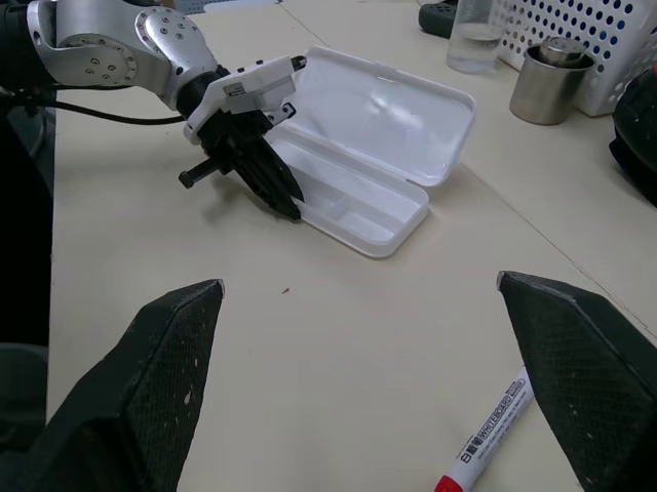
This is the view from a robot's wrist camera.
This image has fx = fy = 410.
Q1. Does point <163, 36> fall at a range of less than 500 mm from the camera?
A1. yep

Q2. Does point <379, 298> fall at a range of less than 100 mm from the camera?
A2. nope

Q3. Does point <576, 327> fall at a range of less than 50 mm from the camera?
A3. nope

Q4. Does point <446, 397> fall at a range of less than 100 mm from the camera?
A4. nope

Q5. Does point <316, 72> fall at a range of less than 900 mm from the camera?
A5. yep

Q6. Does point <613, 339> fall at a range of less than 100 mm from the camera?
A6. yep

